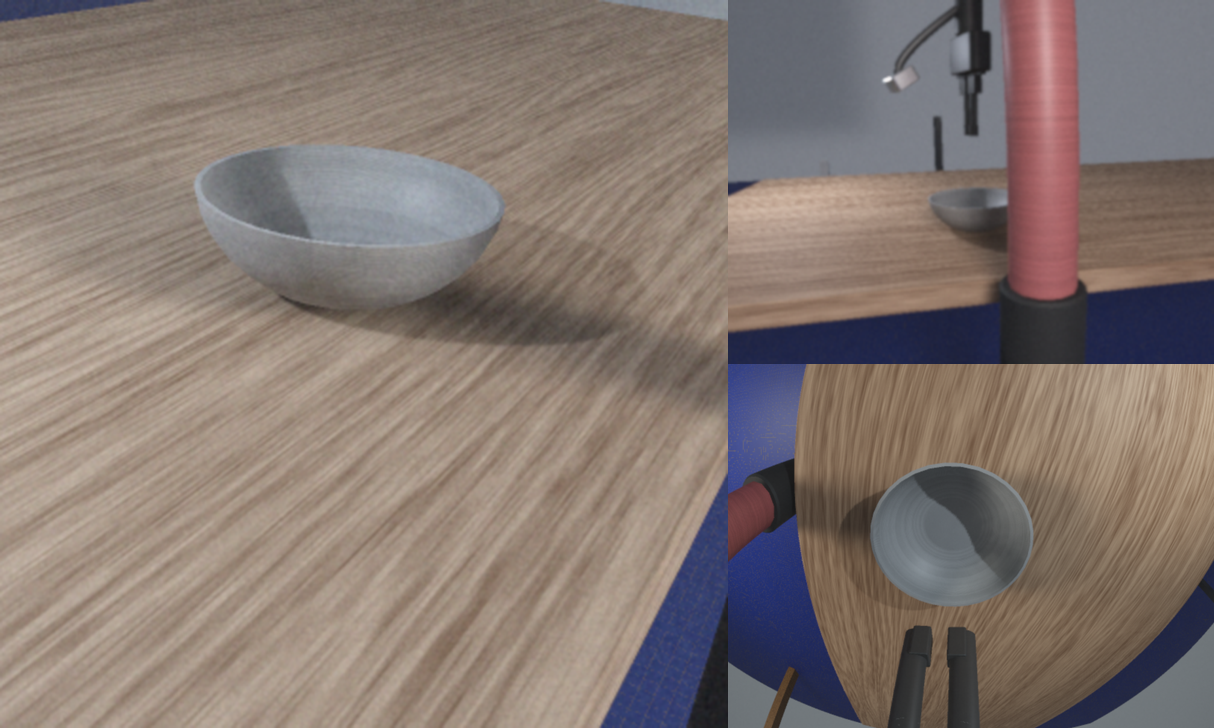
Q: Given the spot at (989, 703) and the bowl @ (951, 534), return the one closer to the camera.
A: bowl @ (951, 534)
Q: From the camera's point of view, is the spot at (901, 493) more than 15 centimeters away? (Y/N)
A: Y
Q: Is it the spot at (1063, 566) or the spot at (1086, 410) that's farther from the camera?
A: spot at (1063, 566)
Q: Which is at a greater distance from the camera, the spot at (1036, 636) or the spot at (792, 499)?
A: spot at (1036, 636)
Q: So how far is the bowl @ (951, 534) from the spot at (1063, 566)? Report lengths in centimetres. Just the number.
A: 16.4
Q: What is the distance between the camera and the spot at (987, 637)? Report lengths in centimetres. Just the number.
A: 36.7
